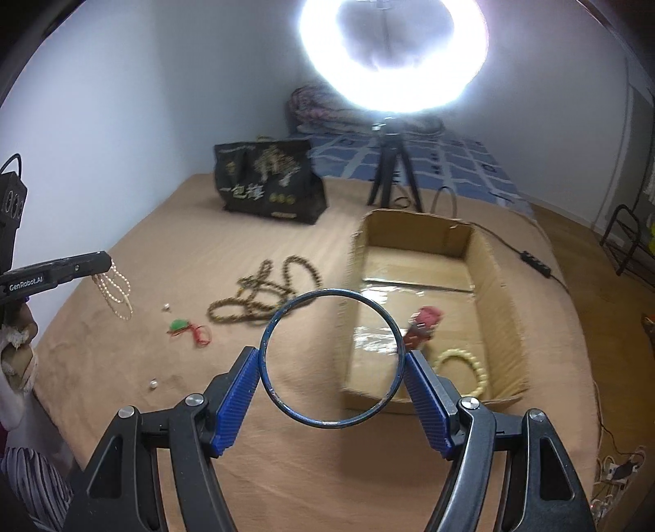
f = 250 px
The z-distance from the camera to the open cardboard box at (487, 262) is 11 in.
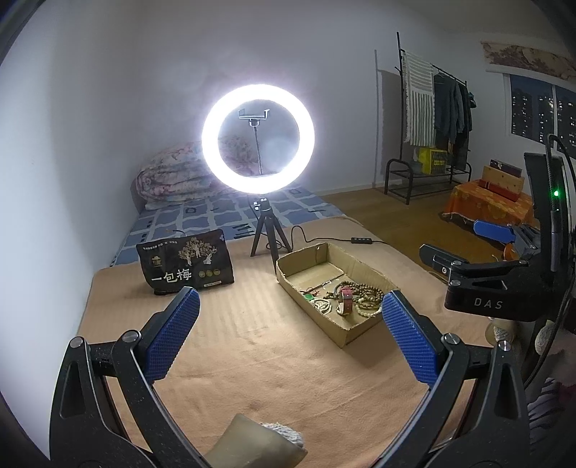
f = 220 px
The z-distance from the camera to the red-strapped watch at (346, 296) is 16 in.
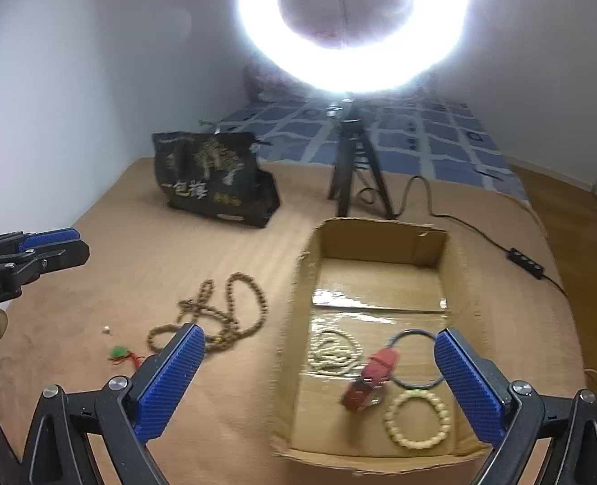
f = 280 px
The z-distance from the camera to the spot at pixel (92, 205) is 22 in.
